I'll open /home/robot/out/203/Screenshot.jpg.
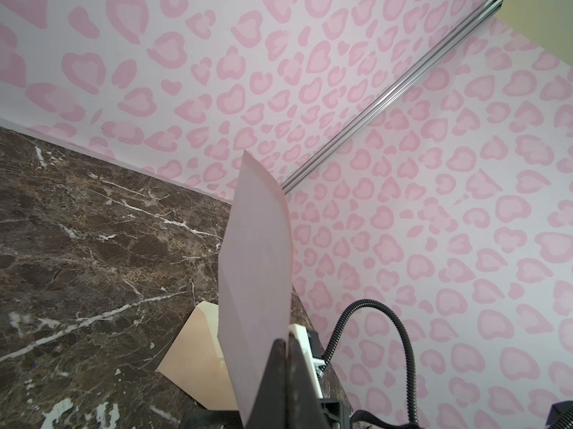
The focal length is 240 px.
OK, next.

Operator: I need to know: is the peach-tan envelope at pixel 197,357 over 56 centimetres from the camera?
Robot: no
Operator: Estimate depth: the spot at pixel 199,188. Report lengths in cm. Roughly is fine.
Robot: roughly 72 centimetres
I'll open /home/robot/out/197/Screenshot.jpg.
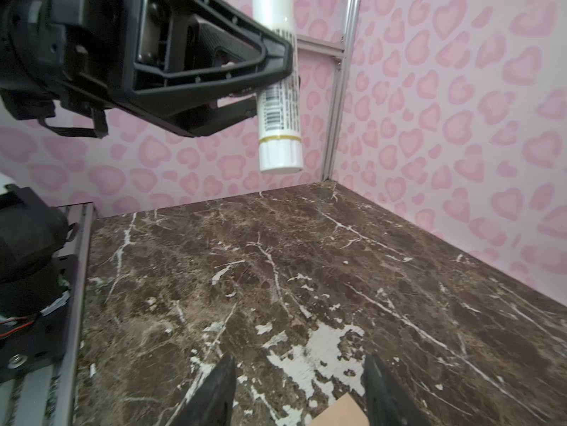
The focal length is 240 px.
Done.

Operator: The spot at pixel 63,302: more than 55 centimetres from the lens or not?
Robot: no
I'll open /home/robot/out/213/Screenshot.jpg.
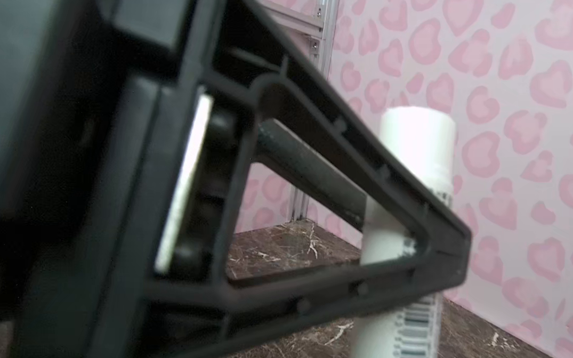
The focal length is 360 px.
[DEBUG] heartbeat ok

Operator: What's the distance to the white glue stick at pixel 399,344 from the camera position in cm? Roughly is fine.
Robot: roughly 8 centimetres
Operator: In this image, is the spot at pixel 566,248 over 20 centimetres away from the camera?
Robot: yes
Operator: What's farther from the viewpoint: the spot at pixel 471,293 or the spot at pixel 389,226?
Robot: the spot at pixel 471,293
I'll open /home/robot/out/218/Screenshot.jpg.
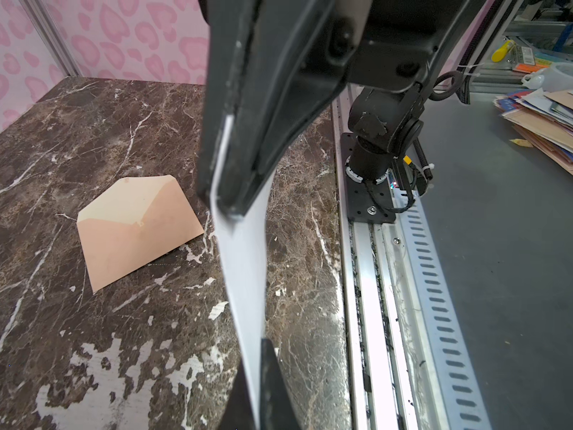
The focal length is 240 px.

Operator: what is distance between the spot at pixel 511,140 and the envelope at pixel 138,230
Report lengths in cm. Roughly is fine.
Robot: roughly 69 centimetres
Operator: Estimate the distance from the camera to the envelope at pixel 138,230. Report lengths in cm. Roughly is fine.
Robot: roughly 33 centimetres
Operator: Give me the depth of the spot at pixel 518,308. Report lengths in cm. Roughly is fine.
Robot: roughly 33 centimetres
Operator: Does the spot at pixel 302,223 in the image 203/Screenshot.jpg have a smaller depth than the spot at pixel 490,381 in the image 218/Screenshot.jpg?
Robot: no
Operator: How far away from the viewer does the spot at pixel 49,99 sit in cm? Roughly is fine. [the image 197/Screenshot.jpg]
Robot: roughly 17 centimetres
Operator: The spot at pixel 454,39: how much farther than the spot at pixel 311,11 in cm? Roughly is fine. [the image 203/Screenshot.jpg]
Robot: roughly 24 centimetres
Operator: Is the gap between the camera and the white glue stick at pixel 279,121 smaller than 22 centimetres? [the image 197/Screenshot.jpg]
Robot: yes
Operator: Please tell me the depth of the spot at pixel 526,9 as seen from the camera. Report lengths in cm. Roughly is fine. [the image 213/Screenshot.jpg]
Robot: roughly 52 centimetres
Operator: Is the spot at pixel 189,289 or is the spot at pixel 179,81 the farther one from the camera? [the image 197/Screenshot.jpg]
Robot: the spot at pixel 189,289
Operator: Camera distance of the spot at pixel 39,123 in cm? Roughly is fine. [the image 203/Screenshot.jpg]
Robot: roughly 41 centimetres
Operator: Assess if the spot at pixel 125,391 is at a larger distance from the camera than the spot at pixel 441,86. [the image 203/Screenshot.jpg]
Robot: no
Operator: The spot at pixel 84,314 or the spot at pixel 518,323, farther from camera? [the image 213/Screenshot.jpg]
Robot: the spot at pixel 518,323
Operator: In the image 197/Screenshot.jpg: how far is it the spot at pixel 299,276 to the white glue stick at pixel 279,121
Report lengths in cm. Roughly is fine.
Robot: roughly 34 centimetres
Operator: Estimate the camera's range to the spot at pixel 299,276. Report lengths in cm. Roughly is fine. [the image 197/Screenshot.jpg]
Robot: roughly 43 centimetres
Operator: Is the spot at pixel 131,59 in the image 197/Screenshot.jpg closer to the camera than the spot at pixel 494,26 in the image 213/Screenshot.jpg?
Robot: yes
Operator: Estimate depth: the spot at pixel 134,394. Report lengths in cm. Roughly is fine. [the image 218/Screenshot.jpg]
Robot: roughly 24 centimetres
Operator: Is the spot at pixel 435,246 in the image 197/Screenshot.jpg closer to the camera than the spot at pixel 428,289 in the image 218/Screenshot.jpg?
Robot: no
